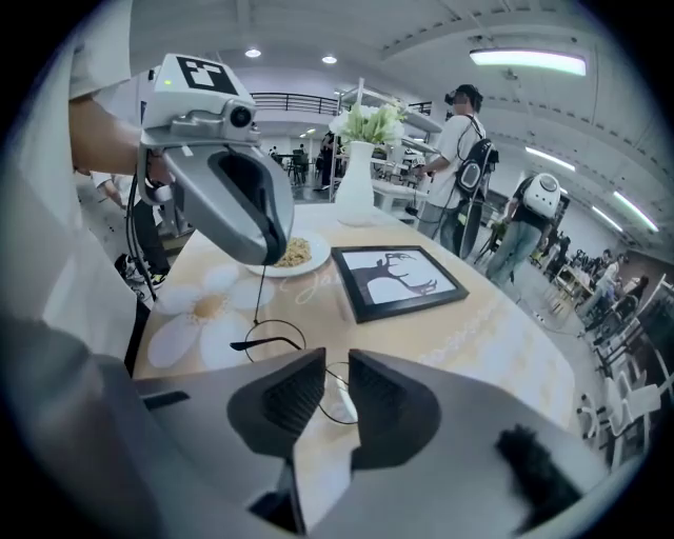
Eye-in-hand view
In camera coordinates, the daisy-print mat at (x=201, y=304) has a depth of 6.6 inches.
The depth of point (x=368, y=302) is 7.7 inches.
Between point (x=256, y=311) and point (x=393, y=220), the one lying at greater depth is point (x=393, y=220).
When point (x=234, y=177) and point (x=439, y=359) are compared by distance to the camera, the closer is point (x=234, y=177).
